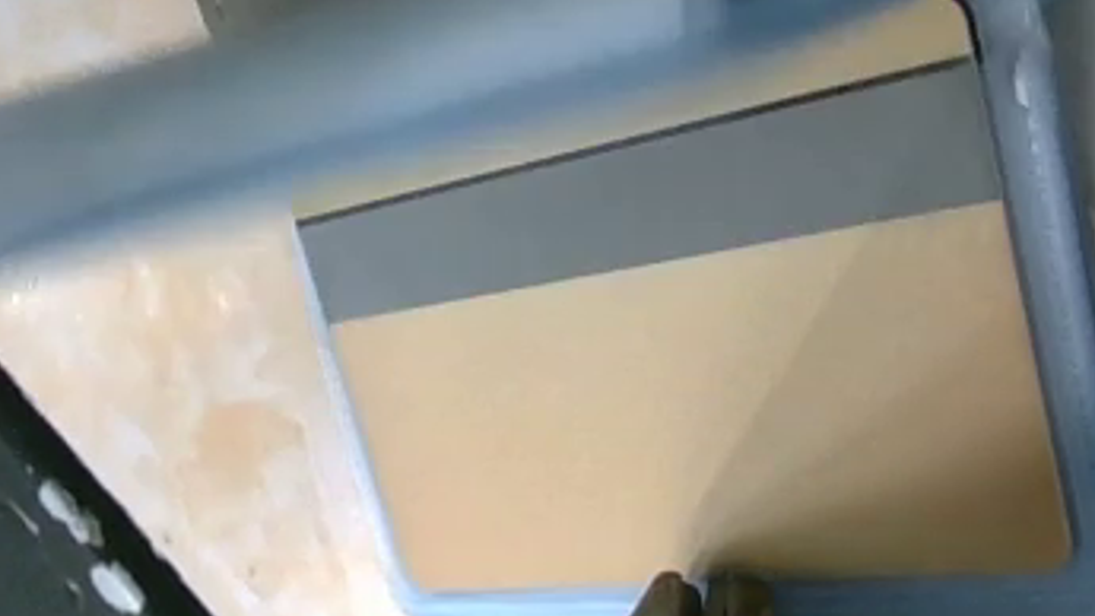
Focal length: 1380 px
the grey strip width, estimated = 13 mm.
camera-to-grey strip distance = 131 mm.
